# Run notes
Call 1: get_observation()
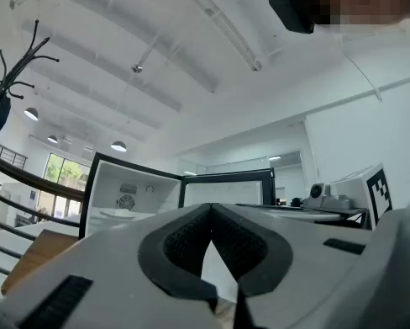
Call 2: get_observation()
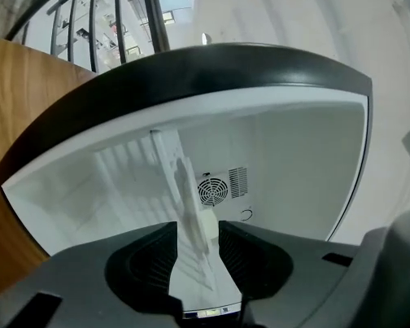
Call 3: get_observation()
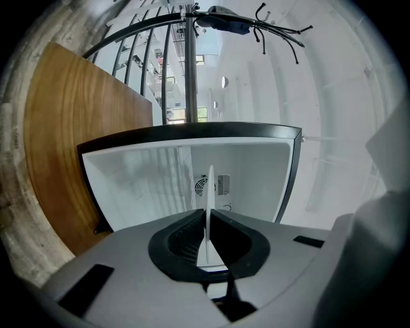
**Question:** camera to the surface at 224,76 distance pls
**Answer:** That's 3.81 metres.

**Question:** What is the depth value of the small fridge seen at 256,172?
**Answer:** The small fridge seen at 256,172 sits about 0.28 metres away.

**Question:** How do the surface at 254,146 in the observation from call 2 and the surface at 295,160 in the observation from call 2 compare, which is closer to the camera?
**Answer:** The surface at 295,160 in the observation from call 2 is closer.

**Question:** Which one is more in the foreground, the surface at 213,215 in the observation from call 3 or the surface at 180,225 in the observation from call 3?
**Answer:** The surface at 180,225 in the observation from call 3 is closer.

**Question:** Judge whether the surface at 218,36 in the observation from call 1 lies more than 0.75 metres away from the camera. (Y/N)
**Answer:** Y

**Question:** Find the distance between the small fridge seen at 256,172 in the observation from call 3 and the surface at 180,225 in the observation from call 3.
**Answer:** Straight line: 0.28 metres.

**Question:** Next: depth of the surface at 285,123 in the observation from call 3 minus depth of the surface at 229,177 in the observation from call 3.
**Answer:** Roughly 2.35 metres.

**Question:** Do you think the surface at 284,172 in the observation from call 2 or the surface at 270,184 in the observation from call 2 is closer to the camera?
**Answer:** The surface at 284,172 in the observation from call 2, I think.

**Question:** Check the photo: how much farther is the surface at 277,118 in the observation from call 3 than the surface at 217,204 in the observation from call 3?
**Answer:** It's 2.61 metres deeper.

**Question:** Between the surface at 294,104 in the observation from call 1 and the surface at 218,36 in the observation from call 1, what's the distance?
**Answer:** approx 2.19 metres

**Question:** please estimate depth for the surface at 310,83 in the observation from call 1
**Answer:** The camera is 1.75 metres from the surface at 310,83 in the observation from call 1.

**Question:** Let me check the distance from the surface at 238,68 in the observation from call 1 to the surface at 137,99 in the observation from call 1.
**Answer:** They're about 3.53 metres apart.

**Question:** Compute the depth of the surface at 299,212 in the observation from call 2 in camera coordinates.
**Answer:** It's about 0.22 metres away.

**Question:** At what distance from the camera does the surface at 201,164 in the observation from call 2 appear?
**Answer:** Close to 0.30 metres.

